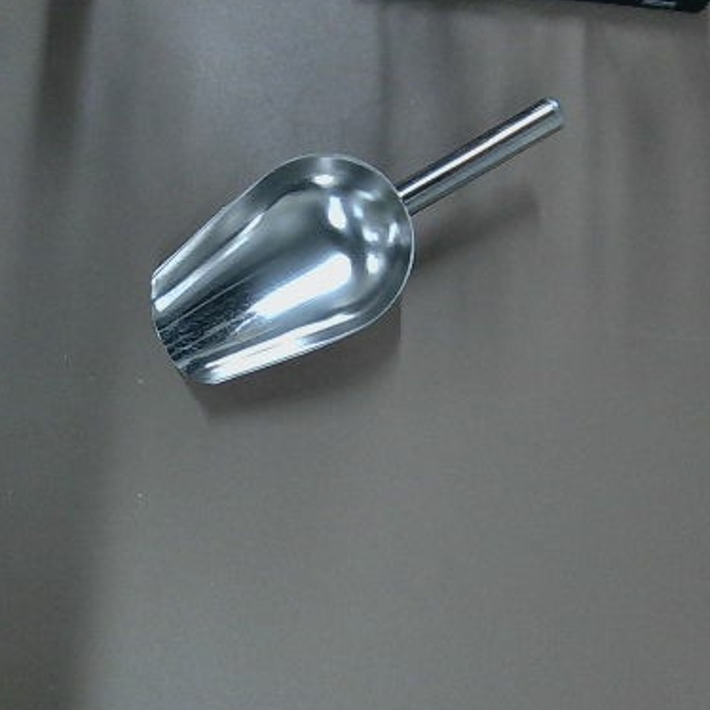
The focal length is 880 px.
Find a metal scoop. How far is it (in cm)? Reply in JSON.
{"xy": [304, 259], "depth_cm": 46.6}
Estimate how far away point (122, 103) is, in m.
0.506
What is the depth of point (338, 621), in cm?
47.3
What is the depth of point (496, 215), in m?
0.502
